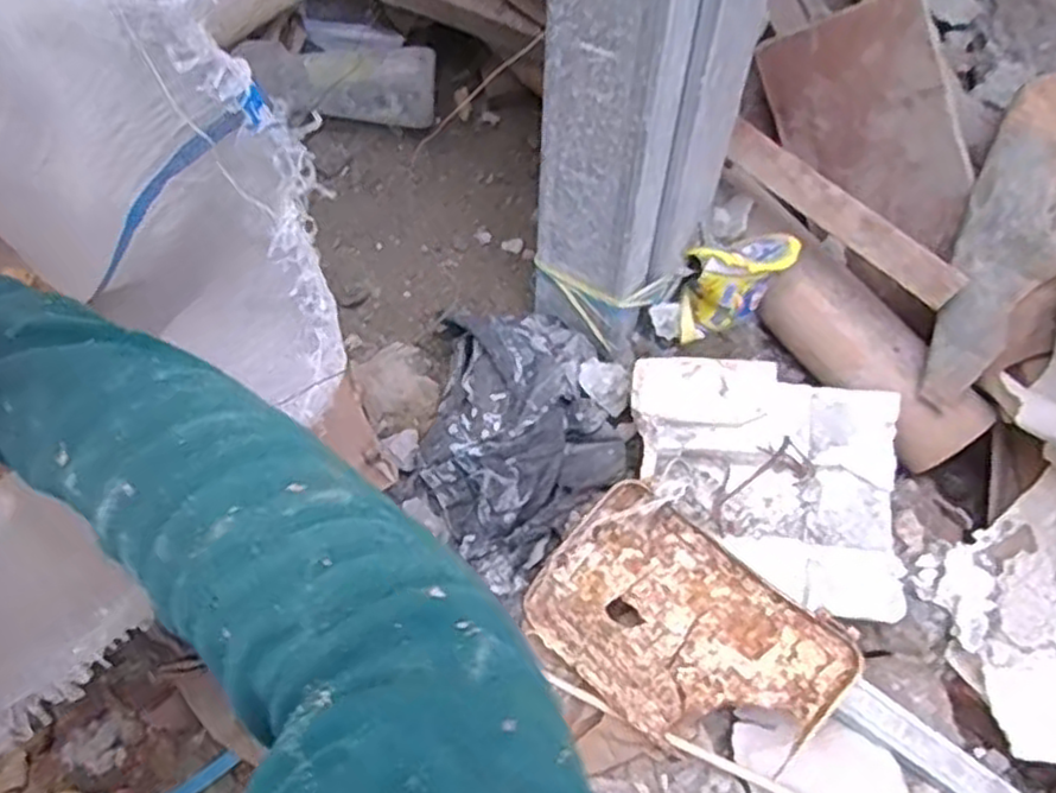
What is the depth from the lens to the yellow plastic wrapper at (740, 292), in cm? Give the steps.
Edge pixels: (686, 253), (800, 253)
Real size across the line of sight ≈ 8.7 cm
Size in the image = 800 − 686 = 114 px
Focal length ≈ 810 px
Depth = focal length × real size ÷ size in the image = 810 × 8.7 ÷ 114 = 61.8 cm
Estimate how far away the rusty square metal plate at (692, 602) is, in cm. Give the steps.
Edge pixels: (552, 551), (808, 740)
Real size across the line of sight ≈ 21.9 cm
Size in the image = √((808 − 552)² + (740 − 551)²) = 318 px
Depth = focal length × real size ÷ size in the image = 810 × 21.9 ÷ 318 = 55.8 cm
